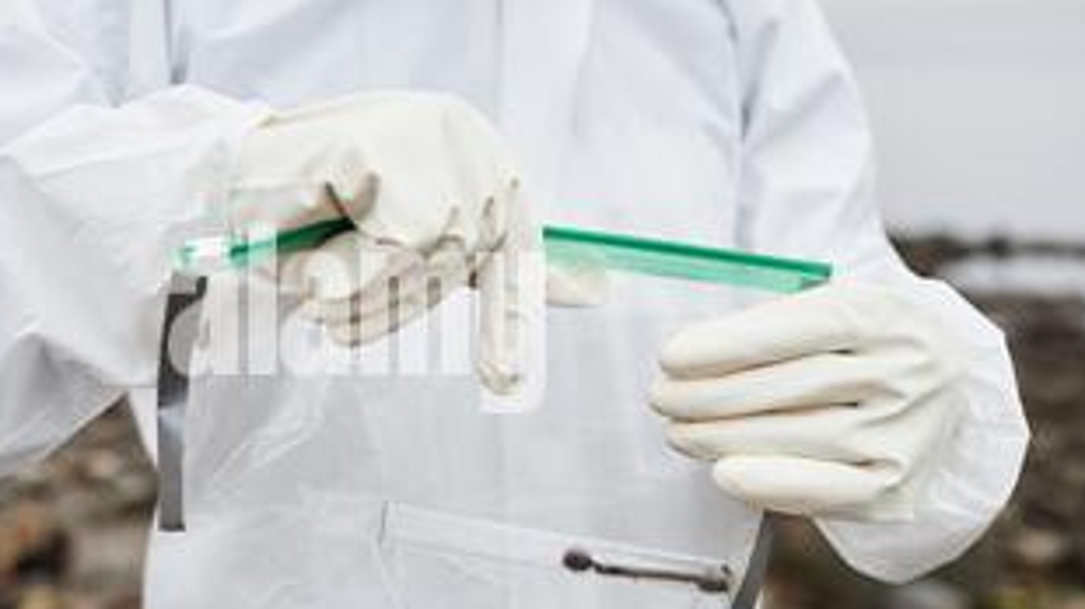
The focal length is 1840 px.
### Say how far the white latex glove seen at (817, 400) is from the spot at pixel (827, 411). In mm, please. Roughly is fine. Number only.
10

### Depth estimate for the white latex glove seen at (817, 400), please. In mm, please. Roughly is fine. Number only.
939

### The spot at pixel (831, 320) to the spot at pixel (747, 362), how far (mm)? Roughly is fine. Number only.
47

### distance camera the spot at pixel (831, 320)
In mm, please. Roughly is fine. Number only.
928

